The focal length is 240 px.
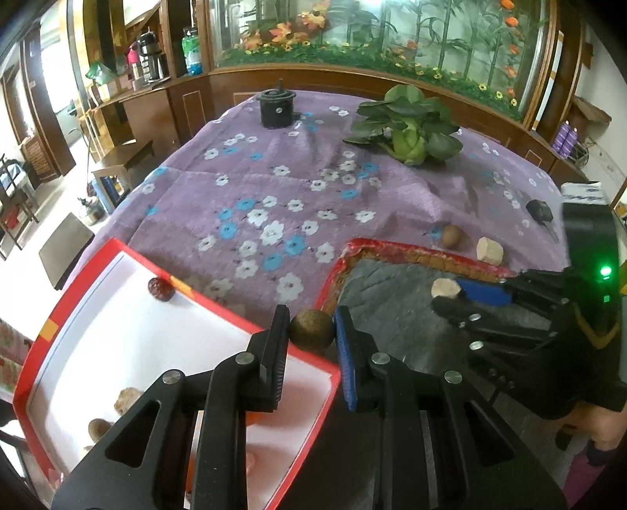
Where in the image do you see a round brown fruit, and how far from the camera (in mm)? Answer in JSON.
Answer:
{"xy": [312, 330], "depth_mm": 109}

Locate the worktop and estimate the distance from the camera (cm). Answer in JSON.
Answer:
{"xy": [274, 188], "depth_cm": 28.3}

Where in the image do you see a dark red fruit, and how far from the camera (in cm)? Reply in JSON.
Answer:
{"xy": [160, 289], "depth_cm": 17.8}

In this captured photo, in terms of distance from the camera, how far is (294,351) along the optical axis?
0.484 feet

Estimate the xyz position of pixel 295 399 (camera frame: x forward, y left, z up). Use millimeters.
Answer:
(144, 10, -97)

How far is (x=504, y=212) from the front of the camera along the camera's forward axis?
287mm

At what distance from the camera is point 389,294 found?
0.20 m

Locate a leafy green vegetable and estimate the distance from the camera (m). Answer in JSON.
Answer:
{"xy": [408, 126], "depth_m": 0.289}

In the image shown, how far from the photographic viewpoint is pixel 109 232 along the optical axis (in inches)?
8.85

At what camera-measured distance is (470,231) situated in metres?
0.23

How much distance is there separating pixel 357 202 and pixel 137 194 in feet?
0.97

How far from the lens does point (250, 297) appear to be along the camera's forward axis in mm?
200

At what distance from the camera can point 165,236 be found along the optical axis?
0.24m

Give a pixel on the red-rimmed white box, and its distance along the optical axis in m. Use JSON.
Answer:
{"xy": [129, 345], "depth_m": 0.154}

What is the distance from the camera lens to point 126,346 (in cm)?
15.4

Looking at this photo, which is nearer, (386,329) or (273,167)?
(386,329)

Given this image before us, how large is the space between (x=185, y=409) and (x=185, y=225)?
0.23 m

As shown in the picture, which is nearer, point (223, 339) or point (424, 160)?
point (223, 339)

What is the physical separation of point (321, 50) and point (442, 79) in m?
0.63

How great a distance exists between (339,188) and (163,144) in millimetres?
1386

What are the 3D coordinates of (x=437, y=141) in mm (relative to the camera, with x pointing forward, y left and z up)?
(269, -174, 156)

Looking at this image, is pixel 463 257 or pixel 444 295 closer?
pixel 444 295
